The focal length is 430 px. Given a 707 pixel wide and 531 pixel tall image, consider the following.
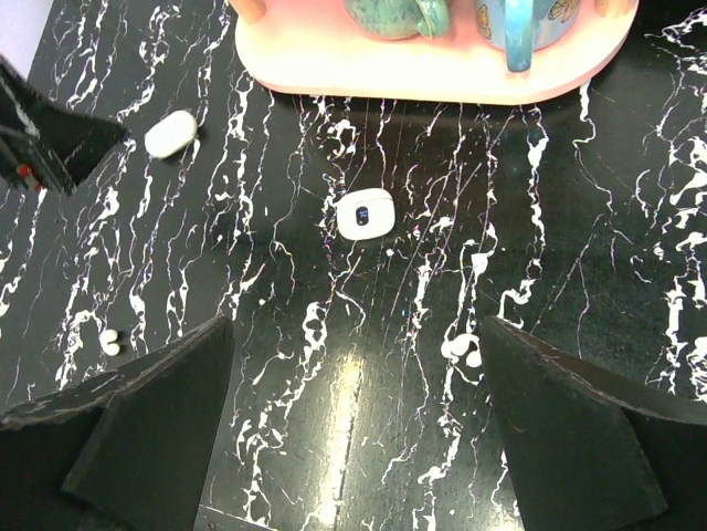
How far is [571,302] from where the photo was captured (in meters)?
0.341

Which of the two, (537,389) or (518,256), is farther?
(518,256)

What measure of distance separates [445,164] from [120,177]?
39.7cm

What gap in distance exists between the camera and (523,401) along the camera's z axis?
0.358ft

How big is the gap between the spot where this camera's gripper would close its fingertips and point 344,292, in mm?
255

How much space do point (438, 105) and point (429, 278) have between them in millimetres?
171

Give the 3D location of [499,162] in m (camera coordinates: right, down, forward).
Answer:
(0.127, -0.096, 0.386)

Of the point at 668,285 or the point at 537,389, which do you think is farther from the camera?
the point at 668,285

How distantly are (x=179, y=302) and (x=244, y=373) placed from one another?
0.112m

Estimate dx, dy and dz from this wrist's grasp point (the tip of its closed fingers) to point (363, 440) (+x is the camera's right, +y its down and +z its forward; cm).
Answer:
(0.7, 12.6, 21.9)

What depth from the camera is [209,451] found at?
4.97 inches

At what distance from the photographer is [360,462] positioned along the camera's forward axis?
14.36 inches

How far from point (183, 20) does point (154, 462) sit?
2.049 ft

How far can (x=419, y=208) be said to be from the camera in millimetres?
400

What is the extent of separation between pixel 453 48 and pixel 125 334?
0.447 m

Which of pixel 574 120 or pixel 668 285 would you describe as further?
pixel 574 120

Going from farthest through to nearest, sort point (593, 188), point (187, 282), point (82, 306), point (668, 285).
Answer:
point (82, 306), point (187, 282), point (593, 188), point (668, 285)

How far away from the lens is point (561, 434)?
0.088 m

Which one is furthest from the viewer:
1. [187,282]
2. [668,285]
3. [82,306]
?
[82,306]

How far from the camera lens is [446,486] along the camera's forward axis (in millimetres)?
340

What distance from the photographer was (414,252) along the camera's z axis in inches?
15.42

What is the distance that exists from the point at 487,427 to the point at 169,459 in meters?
0.293

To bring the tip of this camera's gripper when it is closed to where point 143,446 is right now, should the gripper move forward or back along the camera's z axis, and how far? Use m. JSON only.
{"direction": "back", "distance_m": 0.061}

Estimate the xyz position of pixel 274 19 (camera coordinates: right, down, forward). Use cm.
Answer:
(-9.1, -27.5, 47.0)

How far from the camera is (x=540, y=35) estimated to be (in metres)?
0.346

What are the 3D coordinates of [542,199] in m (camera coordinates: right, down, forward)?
(0.157, -0.060, 0.367)

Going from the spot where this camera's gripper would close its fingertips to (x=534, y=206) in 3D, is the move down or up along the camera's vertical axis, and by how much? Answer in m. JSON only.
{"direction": "up", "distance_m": 0.074}
